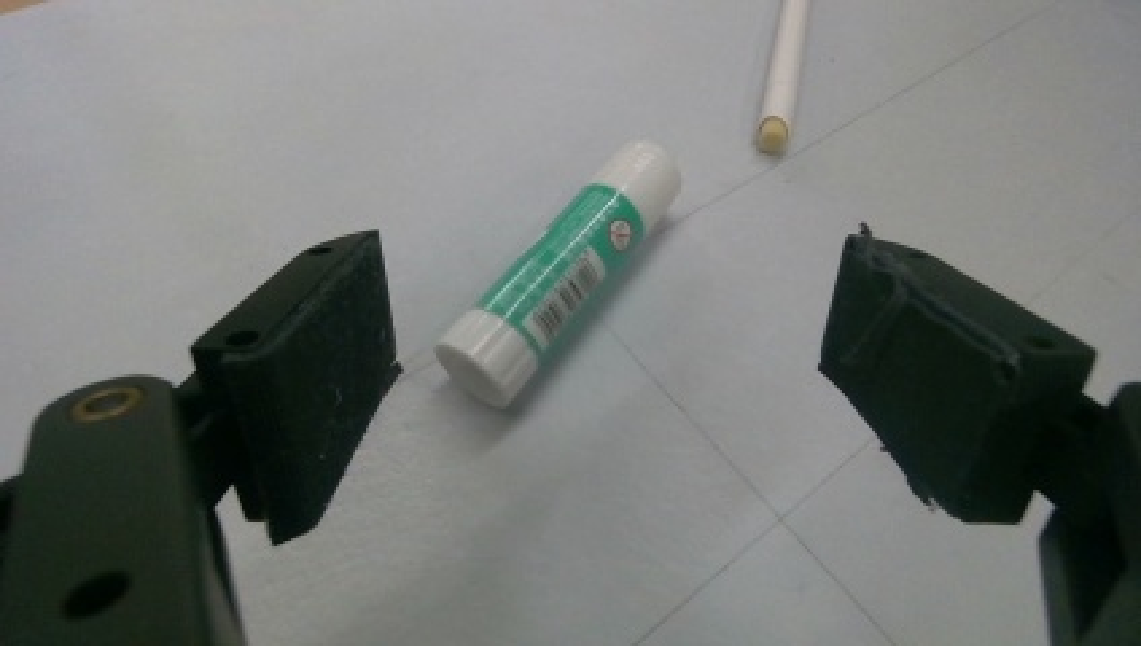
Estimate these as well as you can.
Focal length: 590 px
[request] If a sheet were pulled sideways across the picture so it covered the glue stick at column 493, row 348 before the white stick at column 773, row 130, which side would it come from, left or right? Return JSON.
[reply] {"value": "left"}
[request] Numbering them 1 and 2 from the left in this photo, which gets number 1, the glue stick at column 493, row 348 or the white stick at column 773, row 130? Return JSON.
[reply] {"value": "the glue stick"}
